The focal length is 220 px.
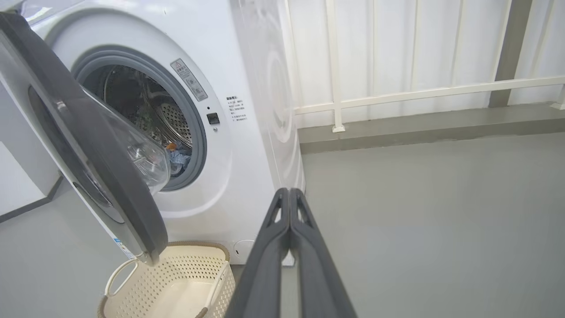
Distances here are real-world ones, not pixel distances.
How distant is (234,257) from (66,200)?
1.28 meters

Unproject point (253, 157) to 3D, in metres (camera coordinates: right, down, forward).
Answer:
(-0.061, -0.005, 0.432)

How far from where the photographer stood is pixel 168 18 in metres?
0.33

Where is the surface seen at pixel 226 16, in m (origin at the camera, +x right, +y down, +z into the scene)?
(-0.088, -0.218, 0.319)

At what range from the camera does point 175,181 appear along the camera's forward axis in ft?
1.70

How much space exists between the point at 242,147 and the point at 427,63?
42.18 inches

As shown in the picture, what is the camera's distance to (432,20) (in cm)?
93.3

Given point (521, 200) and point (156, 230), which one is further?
point (521, 200)

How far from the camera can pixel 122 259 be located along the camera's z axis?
738 mm

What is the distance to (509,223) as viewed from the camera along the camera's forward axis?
569 millimetres

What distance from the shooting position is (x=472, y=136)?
98.4 cm

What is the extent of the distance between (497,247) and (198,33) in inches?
31.96

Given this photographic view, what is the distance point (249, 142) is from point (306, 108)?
30.75 inches

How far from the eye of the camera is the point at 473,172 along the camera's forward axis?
787 mm

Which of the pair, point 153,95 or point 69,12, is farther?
point 153,95

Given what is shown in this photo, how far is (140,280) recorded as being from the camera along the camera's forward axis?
55.2cm

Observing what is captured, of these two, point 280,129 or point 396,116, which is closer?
point 280,129

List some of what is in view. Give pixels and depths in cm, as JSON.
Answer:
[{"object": "washing machine", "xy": [246, 146], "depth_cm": 42.2}, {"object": "basket", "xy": [176, 286], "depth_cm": 61.1}, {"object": "low grey kerb", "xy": [419, 128], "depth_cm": 104.4}, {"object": "clothes", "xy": [176, 157], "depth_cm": 54.8}]
